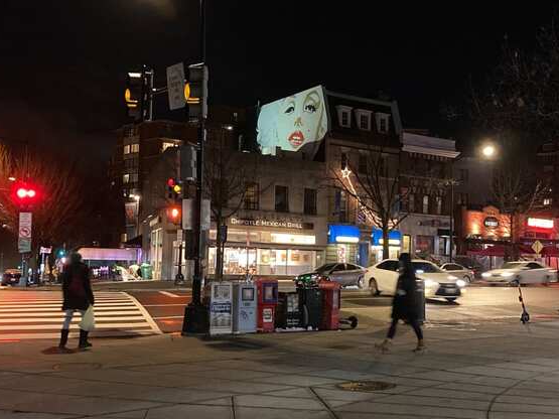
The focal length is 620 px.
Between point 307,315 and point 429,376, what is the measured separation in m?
5.93

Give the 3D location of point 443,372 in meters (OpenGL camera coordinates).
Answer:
(2.55, -2.53, -9.65)

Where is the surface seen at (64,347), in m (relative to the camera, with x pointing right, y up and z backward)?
(-4.02, -2.60, -11.70)

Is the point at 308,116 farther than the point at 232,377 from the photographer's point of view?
Yes

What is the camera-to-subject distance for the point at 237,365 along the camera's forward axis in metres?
10.2

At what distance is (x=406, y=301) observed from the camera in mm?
11772

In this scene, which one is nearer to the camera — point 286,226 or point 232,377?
point 232,377

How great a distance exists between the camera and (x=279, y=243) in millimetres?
44157

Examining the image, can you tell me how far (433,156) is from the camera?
5284cm

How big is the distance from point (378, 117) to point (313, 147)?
20.6 ft

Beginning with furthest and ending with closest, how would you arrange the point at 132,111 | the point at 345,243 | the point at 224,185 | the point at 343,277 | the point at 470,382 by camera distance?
the point at 345,243 > the point at 224,185 > the point at 343,277 > the point at 132,111 > the point at 470,382

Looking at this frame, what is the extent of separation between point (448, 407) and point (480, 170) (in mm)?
59133

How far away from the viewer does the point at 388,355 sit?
37.3ft

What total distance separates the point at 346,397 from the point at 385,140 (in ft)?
141

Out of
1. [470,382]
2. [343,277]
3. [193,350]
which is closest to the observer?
[470,382]

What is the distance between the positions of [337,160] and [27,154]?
22036mm

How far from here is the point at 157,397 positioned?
7.69 m

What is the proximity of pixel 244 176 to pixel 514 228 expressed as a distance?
84.8ft

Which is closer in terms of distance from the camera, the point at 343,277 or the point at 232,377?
the point at 232,377

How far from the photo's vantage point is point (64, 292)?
11.9m

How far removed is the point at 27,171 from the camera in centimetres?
4034

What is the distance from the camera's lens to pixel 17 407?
7151 millimetres

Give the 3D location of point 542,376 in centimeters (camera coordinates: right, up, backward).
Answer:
(401, -254, -946)
